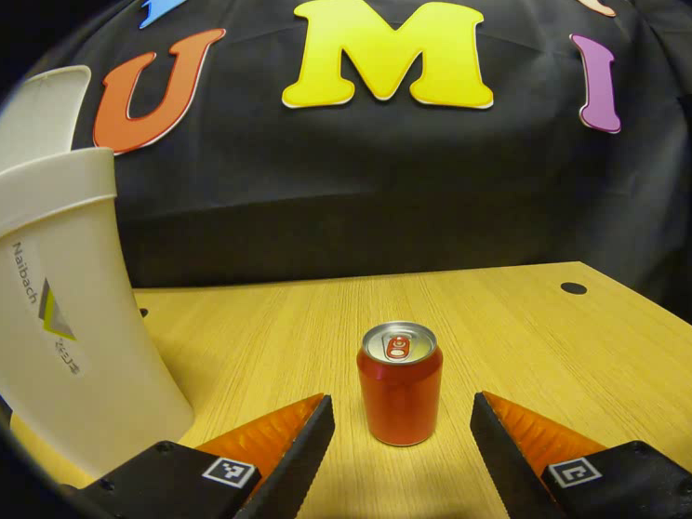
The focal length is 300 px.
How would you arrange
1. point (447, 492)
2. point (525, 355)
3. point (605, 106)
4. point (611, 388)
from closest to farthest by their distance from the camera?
point (447, 492), point (611, 388), point (525, 355), point (605, 106)

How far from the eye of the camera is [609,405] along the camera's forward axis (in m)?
0.163

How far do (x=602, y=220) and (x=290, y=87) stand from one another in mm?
685

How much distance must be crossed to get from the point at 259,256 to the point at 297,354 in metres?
0.236

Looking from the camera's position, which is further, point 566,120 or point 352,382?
point 566,120

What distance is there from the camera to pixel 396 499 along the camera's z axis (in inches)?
5.61

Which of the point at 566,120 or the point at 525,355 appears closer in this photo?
the point at 525,355

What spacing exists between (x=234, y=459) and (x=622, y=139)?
2.644 feet

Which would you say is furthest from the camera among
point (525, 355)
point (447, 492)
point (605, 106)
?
point (605, 106)

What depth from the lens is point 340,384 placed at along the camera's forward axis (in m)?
0.284

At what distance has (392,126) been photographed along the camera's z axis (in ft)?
1.405

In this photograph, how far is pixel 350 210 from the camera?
48.1 centimetres

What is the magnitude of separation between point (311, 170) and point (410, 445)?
433mm

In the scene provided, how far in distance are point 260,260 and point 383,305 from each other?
0.776 ft

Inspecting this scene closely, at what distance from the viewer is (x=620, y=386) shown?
180 mm

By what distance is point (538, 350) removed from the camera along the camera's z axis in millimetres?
275

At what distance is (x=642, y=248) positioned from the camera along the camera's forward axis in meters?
0.472

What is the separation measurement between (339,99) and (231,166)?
208 mm

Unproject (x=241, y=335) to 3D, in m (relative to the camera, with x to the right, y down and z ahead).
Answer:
(-0.155, 0.118, 0.399)

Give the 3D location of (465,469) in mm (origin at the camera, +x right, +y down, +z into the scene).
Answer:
(81, 180, 158)

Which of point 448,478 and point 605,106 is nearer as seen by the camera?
point 448,478

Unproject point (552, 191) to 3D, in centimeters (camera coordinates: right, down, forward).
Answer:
(37.9, -15.9, 45.2)

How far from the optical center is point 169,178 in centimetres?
44.4
